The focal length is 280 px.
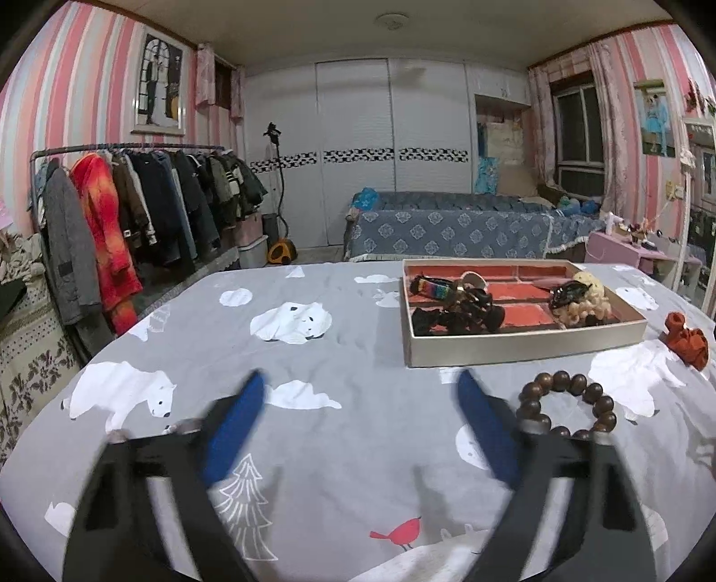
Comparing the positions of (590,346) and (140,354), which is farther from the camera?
(140,354)

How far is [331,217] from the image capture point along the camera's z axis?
136.63 inches

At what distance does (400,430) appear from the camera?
0.188m

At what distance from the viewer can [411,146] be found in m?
3.080

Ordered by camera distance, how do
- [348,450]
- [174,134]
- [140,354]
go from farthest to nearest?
[174,134]
[140,354]
[348,450]

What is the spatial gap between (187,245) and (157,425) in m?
1.602

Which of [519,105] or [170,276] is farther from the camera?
[519,105]

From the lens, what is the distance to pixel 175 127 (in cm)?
174.9

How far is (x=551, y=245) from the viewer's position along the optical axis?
1481 millimetres

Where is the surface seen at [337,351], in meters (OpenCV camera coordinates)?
(-0.022, 0.064, 0.291)

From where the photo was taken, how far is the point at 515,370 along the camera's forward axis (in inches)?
9.16

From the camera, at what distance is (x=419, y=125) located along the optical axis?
9.705 feet

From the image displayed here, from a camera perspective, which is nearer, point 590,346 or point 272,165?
point 590,346

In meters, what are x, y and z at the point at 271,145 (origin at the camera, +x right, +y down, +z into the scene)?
(-1.120, -1.881, 3.115)

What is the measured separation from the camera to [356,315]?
1.189ft

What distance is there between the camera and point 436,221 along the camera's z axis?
1482mm

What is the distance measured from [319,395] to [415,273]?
29.3 centimetres

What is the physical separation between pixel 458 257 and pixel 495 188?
2.320 metres

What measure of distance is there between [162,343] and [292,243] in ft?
11.258

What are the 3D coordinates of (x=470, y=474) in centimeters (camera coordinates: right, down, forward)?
(7.4, 12.1, 14.2)

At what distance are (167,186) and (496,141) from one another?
373.8cm

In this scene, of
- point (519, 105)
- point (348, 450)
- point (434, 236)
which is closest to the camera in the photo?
point (348, 450)

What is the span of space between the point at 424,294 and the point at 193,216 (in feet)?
5.629
